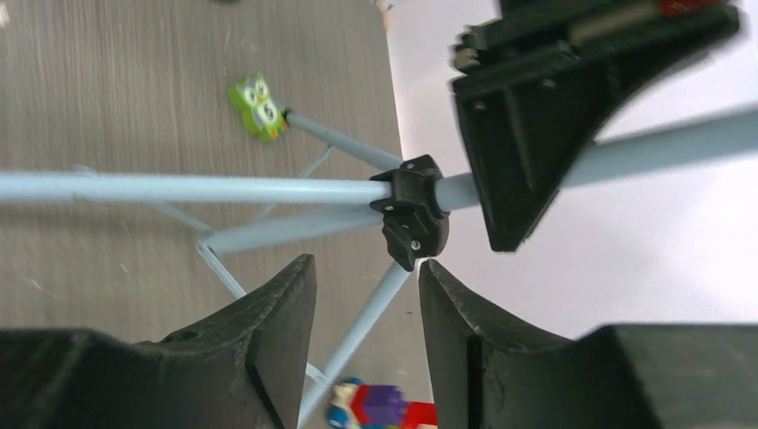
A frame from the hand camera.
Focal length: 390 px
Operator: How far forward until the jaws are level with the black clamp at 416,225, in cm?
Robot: 4.9cm
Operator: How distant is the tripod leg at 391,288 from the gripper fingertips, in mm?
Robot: 107mm
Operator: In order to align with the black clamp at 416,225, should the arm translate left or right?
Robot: right
